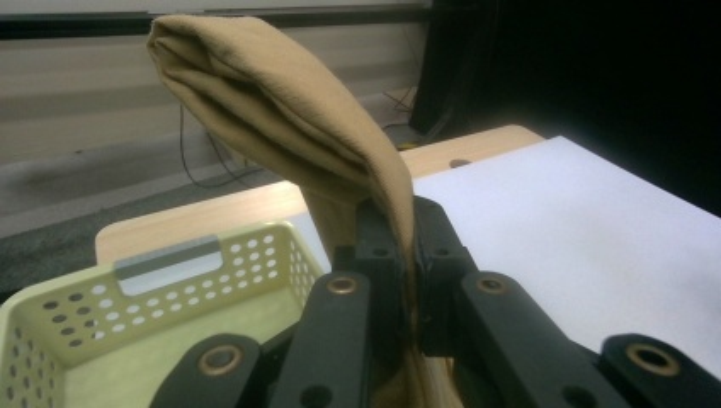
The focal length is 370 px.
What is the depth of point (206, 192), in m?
1.491
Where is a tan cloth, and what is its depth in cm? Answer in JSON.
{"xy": [318, 133], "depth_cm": 9.6}
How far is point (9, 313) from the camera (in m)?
0.244
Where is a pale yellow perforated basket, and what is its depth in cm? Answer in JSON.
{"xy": [101, 327], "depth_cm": 29.7}
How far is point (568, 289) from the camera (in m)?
0.422
